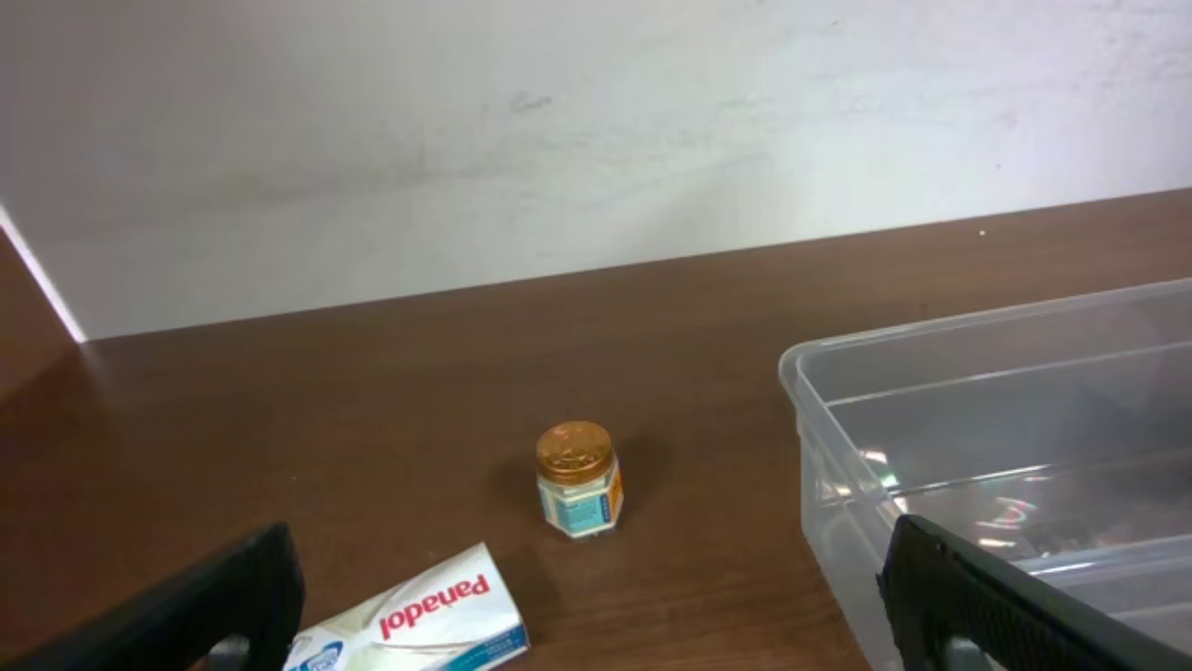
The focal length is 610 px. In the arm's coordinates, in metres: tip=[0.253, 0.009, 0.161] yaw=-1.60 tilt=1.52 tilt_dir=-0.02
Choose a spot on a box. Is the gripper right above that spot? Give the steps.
Box: at (995, 420)
Where the gripper would land: below the image
Error right in the image ~ 0.182 m
Error up in the image ~ 0.173 m
Image right, in the arm's axes = (cos(yaw), sin(yaw)) = (cos(-1.60), sin(-1.60)) = (-0.029, -1.000)
Image up, in the arm's axes = (-sin(yaw), cos(yaw)) = (1.000, -0.029)
Move = error right * image right + error up * image up = 0.182 * (-0.029, -1.000) + 0.173 * (1.000, -0.029) = (0.168, -0.187) m
New position = tip + move = (0.253, 0.009) + (0.168, -0.187) = (0.421, -0.178) m
Length of the move = sqrt(0.168**2 + (-0.187)**2) = 0.251 m
Lined up (within 0.02 m)? 0.251 >= 0.02, so no
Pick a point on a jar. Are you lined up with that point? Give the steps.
Jar: at (582, 494)
Where the gripper would land: below the image
Error right in the image ~ -0.026 m
Error up in the image ~ 0.163 m
Image right, in the arm's axes = (cos(yaw), sin(yaw)) = (cos(-1.60), sin(-1.60)) = (-0.029, -1.000)
Image up, in the arm's axes = (-sin(yaw), cos(yaw)) = (1.000, -0.029)
Move = error right * image right + error up * image up = -0.026 * (-0.029, -1.000) + 0.163 * (1.000, -0.029) = (0.164, 0.021) m
New position = tip + move = (0.253, 0.009) + (0.164, 0.021) = (0.417, 0.030) m
Length of the move = sqrt(0.164**2 + 0.021**2) = 0.165 m
Lined up (within 0.02 m)? 0.165 >= 0.02, so no
